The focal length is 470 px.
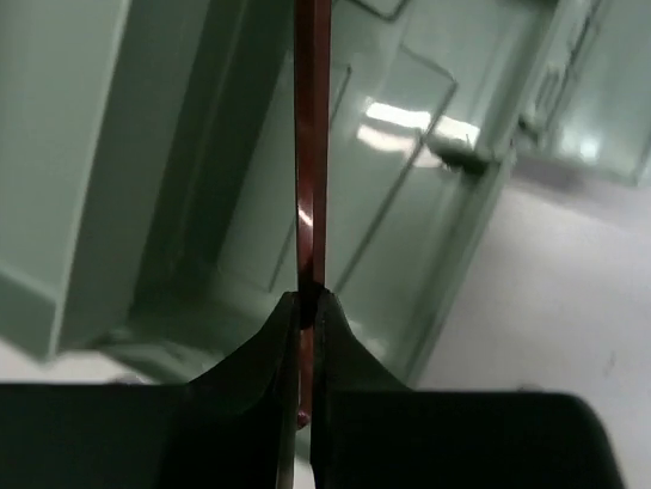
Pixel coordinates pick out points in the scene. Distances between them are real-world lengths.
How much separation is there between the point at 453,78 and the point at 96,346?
0.250 meters

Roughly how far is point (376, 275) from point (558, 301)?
0.112 m

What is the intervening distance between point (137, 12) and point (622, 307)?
288 mm

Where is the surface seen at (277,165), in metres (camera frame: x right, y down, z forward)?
(-0.032, -0.053, 0.317)

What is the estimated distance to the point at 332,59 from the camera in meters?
0.301

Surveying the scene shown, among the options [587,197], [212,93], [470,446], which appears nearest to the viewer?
[470,446]

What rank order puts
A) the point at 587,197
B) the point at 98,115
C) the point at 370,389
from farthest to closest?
the point at 587,197, the point at 98,115, the point at 370,389

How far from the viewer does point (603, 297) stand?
27.2 cm

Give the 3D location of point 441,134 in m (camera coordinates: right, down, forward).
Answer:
(0.072, -0.068, 0.289)

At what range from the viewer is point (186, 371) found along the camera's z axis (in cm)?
24.2

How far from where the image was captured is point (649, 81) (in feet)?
0.571

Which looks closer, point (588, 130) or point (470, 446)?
point (470, 446)

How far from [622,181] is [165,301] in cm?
26.3

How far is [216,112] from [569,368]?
0.927ft

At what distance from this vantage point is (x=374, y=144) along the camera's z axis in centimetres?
30.0

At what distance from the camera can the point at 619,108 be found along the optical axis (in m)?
0.178

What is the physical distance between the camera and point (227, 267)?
338mm

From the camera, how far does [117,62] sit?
0.555 feet

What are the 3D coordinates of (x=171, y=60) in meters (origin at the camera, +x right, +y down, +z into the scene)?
(-0.064, -0.077, 0.196)

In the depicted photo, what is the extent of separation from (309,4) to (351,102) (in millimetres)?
196

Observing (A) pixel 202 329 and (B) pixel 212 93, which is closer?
(A) pixel 202 329

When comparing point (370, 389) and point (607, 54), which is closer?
point (370, 389)

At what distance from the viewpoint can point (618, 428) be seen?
27.6cm
